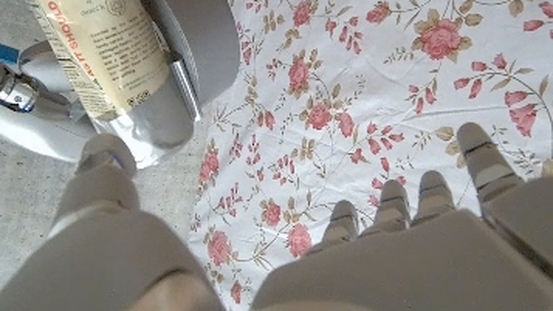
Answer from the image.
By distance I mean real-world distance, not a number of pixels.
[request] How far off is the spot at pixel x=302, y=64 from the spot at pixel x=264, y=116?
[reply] 146 millimeters
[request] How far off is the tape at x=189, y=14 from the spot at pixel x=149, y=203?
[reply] 860 millimeters
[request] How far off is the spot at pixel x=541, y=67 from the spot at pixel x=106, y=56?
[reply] 485 millimeters
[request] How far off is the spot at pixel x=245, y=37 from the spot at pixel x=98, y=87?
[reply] 683 millimeters
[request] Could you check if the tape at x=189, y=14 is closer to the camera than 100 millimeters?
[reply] no
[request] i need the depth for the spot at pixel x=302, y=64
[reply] 706 millimeters
